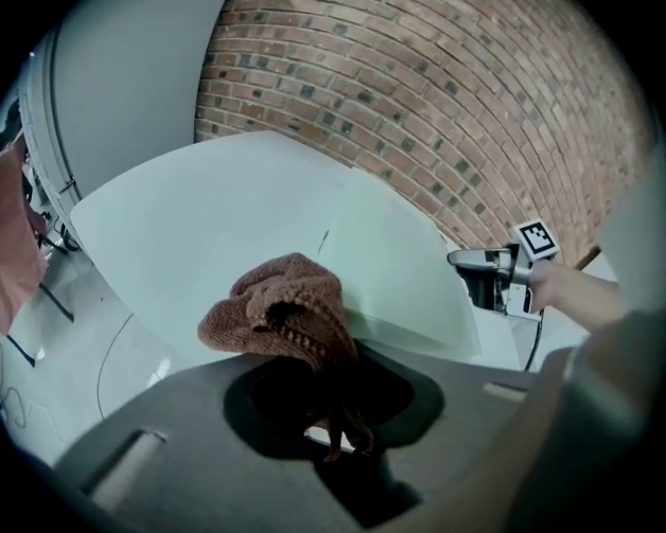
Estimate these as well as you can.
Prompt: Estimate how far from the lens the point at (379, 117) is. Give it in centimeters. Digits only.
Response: 37.1

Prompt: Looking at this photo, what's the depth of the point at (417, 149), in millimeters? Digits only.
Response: 413

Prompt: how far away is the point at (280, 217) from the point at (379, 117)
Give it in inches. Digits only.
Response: 18.3

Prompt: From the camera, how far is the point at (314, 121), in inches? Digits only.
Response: 16.3

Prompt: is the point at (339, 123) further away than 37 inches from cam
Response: no

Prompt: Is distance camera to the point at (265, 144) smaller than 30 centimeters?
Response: no

